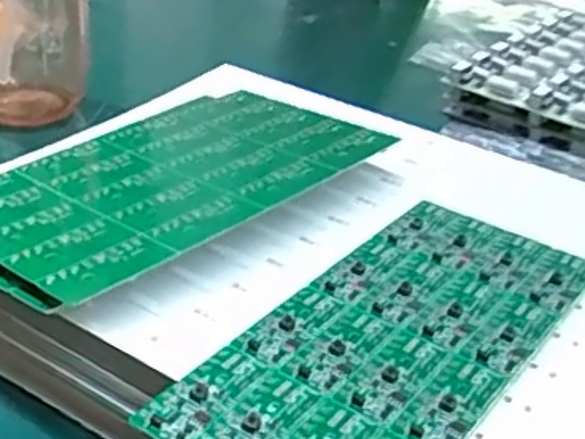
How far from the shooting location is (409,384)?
0.29 m

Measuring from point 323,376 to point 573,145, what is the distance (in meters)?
0.30

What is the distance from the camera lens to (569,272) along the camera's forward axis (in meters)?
0.36

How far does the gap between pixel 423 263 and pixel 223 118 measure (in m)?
0.13

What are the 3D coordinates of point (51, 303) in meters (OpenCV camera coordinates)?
(-0.080, 0.028, 0.290)

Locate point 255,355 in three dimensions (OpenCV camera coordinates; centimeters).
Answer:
(-1.2, 4.5, 29.4)

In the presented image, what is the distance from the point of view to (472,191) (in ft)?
1.35

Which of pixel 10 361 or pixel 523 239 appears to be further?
pixel 523 239

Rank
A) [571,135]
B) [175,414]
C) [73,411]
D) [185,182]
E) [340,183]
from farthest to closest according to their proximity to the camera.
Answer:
[571,135]
[340,183]
[185,182]
[73,411]
[175,414]

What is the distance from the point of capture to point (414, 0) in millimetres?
804

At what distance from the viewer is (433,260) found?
0.36m

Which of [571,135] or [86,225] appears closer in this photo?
[86,225]

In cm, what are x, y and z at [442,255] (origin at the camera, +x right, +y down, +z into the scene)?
(6.0, 1.4, 36.5)

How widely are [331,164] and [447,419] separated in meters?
0.14

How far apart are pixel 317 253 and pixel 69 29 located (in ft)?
0.81

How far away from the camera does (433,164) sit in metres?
0.43

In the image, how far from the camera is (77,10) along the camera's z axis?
0.50 metres

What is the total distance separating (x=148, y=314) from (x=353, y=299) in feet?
0.25

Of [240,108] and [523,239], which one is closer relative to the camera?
[523,239]

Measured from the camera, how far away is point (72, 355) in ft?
1.00

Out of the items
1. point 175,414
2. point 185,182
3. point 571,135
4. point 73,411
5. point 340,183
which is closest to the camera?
point 175,414

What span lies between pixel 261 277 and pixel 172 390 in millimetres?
78

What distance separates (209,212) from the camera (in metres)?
0.34
